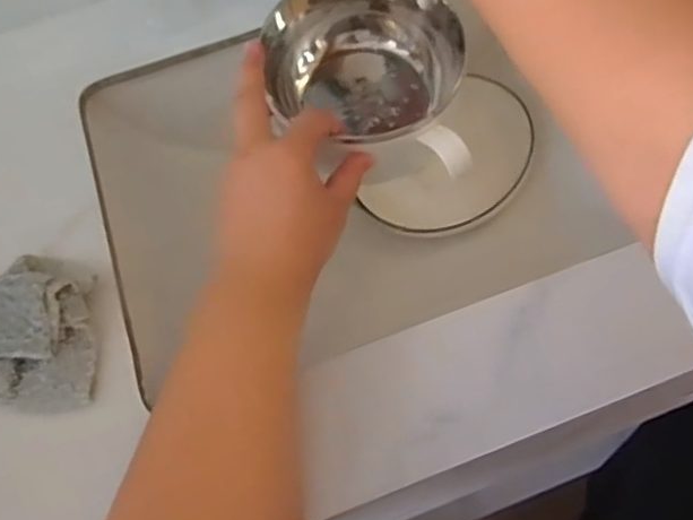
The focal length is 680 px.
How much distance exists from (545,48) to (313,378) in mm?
232

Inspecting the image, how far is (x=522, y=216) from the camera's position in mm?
579

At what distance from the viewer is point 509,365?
43.1 centimetres

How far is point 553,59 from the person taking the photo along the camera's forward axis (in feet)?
1.096

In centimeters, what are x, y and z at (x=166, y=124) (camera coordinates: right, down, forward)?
(-15.8, -12.1, 61.6)

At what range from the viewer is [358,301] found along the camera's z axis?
1.975 ft

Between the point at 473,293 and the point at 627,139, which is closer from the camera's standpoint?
the point at 627,139

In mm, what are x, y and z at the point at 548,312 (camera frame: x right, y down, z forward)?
(133, 34, 434)

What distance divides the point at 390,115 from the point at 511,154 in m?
0.108

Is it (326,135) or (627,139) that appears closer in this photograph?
(627,139)

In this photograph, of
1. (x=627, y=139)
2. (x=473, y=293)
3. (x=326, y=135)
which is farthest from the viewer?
(x=473, y=293)

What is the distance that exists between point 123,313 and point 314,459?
173 mm

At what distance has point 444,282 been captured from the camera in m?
0.600

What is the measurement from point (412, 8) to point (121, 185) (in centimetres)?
29.5

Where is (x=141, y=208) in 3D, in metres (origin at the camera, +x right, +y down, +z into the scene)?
(-0.181, -0.046, 0.620)

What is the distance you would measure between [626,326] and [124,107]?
44.7 cm

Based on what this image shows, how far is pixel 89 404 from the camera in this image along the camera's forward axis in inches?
17.50

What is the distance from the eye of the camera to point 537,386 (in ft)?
1.392

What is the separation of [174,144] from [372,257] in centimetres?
20.6

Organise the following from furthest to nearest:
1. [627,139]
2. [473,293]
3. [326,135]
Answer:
[473,293]
[326,135]
[627,139]

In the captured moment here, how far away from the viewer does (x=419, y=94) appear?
56.1 cm

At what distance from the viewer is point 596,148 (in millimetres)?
331
